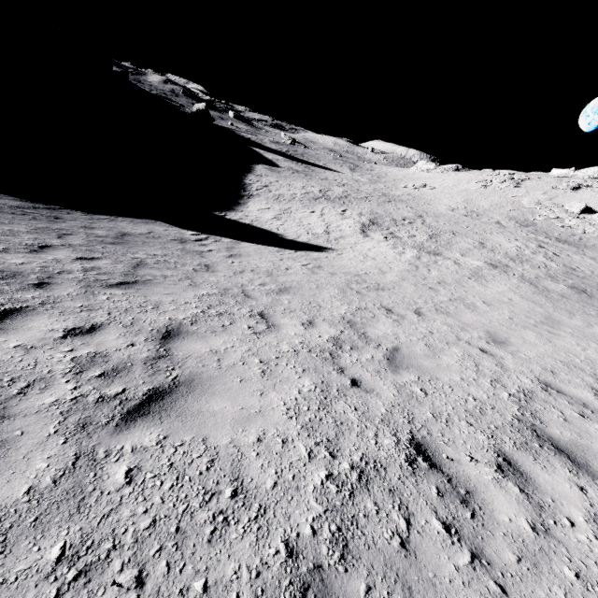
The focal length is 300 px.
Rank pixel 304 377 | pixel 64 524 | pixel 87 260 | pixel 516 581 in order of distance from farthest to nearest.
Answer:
pixel 87 260, pixel 304 377, pixel 516 581, pixel 64 524

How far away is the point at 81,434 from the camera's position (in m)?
2.64

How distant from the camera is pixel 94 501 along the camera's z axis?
2.14m

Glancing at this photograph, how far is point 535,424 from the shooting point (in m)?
4.46

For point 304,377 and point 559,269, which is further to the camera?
point 559,269

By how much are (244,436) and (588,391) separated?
687 centimetres

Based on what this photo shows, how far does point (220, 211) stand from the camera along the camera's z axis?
21.2 m

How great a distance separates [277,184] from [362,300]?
2822 cm

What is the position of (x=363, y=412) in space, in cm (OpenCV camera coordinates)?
(84, 149, 393)

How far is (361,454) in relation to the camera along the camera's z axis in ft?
10.5

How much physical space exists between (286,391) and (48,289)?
15.5ft

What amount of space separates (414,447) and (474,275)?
46.6ft

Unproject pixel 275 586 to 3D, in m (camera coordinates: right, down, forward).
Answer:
(-0.15, 1.84, 1.91)

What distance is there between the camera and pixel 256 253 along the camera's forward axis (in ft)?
44.5

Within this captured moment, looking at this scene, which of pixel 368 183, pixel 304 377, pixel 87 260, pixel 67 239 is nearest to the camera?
pixel 304 377

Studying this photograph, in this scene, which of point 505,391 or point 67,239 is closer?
point 505,391

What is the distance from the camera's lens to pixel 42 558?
69.9 inches

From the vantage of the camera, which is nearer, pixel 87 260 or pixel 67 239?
pixel 87 260

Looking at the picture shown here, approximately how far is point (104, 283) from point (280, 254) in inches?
346

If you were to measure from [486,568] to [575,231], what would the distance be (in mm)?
42509

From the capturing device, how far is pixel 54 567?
175cm

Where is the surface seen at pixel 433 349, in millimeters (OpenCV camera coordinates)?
(2922, 1110, 6516)

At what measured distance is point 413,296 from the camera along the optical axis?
435 inches
